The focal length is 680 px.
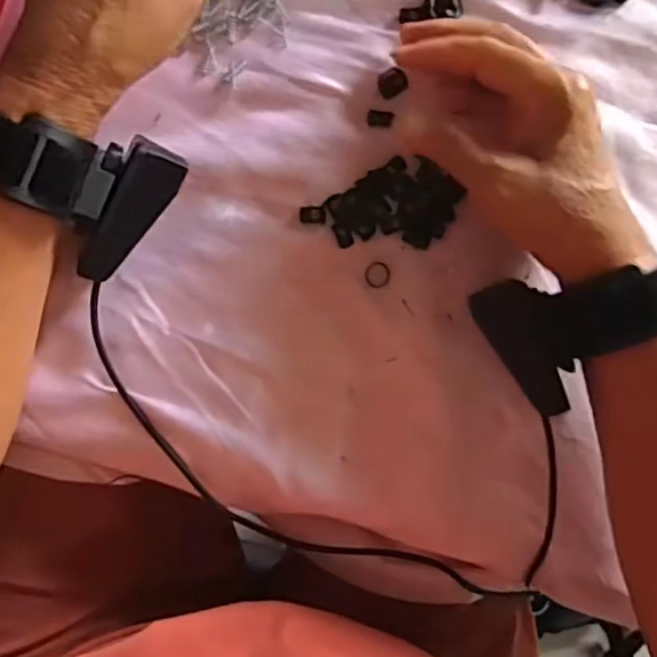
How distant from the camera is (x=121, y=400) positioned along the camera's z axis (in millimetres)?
350

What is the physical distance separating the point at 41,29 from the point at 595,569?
380 mm

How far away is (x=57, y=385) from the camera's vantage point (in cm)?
34.6

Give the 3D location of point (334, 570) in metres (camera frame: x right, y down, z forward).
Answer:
(0.004, 0.159, 0.444)

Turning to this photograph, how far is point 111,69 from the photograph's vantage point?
10.96 inches

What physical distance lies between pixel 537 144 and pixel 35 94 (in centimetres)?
21.4

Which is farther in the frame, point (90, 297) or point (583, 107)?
point (90, 297)

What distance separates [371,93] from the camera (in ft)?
1.191

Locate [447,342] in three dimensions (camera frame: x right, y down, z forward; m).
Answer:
(0.064, 0.007, 0.364)

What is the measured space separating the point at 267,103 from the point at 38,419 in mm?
202

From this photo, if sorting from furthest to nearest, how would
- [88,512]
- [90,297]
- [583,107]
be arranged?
[88,512] > [90,297] > [583,107]

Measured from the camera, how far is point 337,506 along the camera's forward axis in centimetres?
36.7

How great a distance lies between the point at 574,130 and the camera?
0.302 m

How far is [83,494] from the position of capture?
0.397m

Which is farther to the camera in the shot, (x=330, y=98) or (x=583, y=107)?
(x=330, y=98)

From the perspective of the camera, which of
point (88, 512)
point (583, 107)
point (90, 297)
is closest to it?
point (583, 107)

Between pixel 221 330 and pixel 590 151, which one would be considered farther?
pixel 221 330

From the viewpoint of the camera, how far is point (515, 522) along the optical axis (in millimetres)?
374

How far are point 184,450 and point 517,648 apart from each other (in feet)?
0.826

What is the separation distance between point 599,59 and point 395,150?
12.5cm

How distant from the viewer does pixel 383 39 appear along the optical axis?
0.367 metres

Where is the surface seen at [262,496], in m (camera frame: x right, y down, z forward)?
(-0.035, 0.090, 0.362)

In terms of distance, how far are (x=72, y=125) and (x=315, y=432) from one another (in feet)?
0.612
